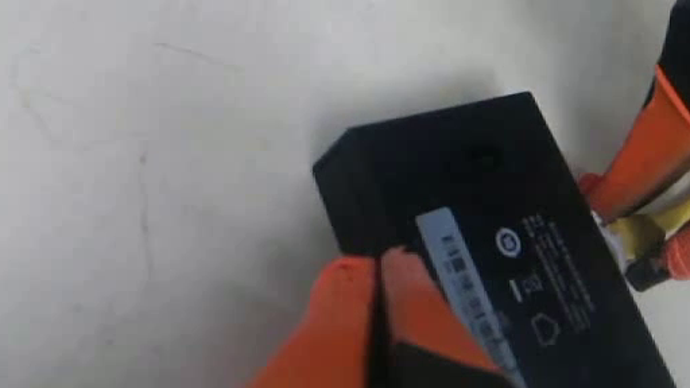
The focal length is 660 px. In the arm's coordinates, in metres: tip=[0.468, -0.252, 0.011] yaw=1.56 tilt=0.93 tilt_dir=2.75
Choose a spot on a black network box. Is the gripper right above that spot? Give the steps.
Black network box: at (475, 174)
Spot straight below the gripper: (324, 322)
Gap right in the image ≈ 0.023 m
Gap up in the image ≈ 0.027 m
Image right, in the arm's axes = (cos(yaw), sin(yaw)) = (cos(1.56), sin(1.56)) = (0.011, 1.000)
Image up, in the arm's axes = (-sin(yaw), cos(yaw)) = (-1.000, 0.011)
Move = gap right × image right + gap up × image up = 0.023 × (0.011, 1.000) + 0.027 × (-1.000, 0.011) = (-0.027, 0.023) m
New position = tip + move = (0.468, -0.252) + (-0.027, 0.023) = (0.441, -0.229) m
Length of the move = √((-0.027)² + 0.023²) = 0.035 m
Lined up (within 0.02 m)? 0.035 ≥ 0.02, so no
